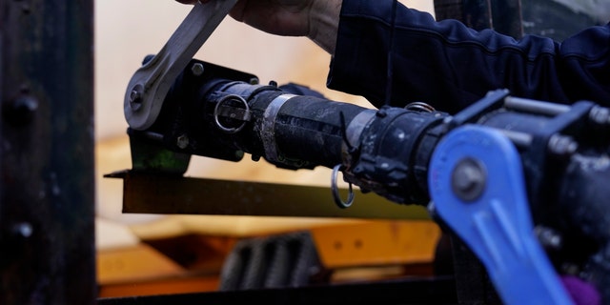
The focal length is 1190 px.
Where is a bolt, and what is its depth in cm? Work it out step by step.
Position in the image: (468, 179)
Endpoints: (467, 200), (469, 158)
Apparent size = √((469 − 467)² + (200 − 158)²) = 42 px
Real size ≈ 2.8 cm
Distance = focal length × real size ÷ apparent size = 1190 × 2.8 ÷ 42 = 79.3 cm
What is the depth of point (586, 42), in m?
1.10
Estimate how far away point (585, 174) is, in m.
0.79
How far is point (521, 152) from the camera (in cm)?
80.1
